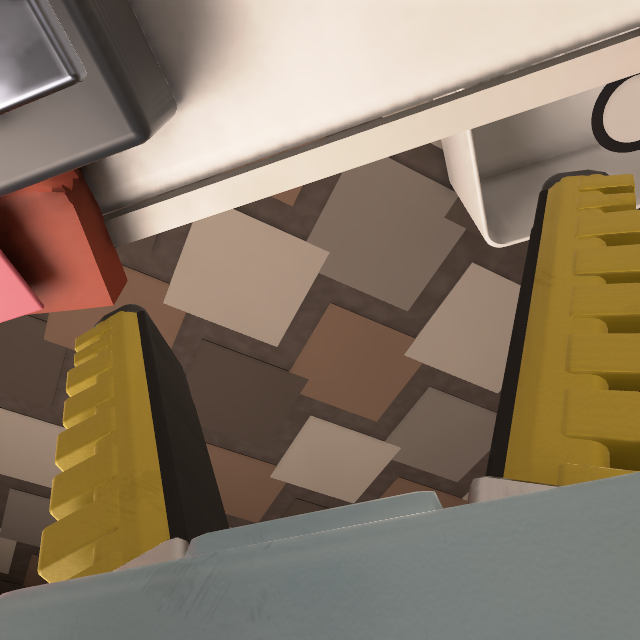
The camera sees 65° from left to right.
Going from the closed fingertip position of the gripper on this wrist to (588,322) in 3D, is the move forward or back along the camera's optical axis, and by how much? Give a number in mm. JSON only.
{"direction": "back", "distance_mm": 62}

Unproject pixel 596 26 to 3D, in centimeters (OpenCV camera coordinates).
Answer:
(11.6, -12.4, 21.2)

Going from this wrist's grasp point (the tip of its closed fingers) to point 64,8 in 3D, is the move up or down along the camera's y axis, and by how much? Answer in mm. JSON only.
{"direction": "up", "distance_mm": 92}

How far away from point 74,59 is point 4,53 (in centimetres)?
1.7

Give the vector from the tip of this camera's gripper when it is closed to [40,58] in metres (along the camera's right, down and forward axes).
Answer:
(-0.079, -0.060, -0.007)

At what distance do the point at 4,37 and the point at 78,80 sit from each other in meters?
0.019

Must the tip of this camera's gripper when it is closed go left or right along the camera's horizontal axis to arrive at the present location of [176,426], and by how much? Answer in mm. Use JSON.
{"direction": "left", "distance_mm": 35}

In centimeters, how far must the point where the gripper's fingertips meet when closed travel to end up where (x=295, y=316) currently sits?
109.9

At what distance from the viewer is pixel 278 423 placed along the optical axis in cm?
144.0

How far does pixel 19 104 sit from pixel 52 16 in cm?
2.5

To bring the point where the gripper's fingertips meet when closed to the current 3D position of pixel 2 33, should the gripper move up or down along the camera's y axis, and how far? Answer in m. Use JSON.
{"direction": "up", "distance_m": 0.065}

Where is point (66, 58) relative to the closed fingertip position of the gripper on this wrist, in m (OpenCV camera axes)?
(-0.073, -0.060, -0.007)

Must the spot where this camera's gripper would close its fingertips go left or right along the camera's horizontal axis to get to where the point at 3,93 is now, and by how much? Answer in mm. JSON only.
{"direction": "left", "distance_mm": 92}

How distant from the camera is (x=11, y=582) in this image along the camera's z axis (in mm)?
1939

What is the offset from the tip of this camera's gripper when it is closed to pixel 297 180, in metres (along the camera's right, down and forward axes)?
(-0.017, -0.060, 0.109)

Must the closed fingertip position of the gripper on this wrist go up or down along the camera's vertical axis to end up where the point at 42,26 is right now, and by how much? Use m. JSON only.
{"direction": "up", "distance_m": 0.066}

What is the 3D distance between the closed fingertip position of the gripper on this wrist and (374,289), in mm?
1055

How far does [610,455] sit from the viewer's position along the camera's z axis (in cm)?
6.2

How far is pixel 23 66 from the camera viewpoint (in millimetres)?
134

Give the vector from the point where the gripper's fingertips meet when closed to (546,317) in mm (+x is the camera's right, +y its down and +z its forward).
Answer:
(31, 8, -58)
